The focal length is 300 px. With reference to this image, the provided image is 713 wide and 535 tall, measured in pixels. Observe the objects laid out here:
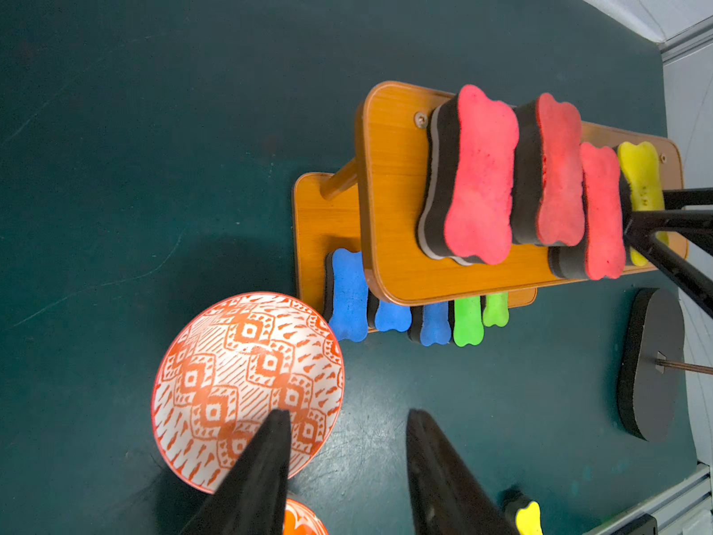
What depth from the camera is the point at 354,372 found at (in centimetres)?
27.6

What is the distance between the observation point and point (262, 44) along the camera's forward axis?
24.8cm

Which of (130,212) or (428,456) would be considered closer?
(428,456)

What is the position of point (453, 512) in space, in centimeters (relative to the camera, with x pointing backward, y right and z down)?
(-6.3, 2.0, 4.7)

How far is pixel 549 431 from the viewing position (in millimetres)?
385

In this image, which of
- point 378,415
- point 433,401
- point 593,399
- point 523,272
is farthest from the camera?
point 593,399

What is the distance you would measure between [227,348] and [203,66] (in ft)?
0.673

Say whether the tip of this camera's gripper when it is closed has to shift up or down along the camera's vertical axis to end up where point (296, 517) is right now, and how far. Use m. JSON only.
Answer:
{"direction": "down", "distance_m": 0.104}

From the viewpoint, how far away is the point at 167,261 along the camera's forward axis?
0.217 metres

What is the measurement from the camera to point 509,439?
35.6cm

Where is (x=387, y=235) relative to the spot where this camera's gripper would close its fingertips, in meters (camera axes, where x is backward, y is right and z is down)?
(-0.034, 0.015, -0.061)

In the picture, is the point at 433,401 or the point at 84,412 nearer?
the point at 84,412

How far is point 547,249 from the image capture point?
0.569 ft

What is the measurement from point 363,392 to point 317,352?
81mm

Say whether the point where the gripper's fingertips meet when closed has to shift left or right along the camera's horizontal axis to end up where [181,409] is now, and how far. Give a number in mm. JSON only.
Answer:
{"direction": "left", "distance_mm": 109}

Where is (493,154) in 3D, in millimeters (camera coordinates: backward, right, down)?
(-131, 60, -47)

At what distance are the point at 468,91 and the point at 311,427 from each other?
0.691 ft

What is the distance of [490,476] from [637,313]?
33.8 cm

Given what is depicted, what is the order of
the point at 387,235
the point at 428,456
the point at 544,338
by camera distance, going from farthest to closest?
the point at 544,338 → the point at 387,235 → the point at 428,456

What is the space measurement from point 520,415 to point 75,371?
1.404 ft

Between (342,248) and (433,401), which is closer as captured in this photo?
(342,248)

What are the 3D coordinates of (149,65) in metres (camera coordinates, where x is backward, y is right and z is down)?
(-0.213, -0.153, -0.140)

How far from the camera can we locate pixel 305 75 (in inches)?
10.39

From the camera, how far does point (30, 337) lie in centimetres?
18.4

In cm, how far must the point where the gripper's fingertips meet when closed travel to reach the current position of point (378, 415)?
20.7

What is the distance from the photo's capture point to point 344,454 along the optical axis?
0.887ft

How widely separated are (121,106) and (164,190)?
0.061m
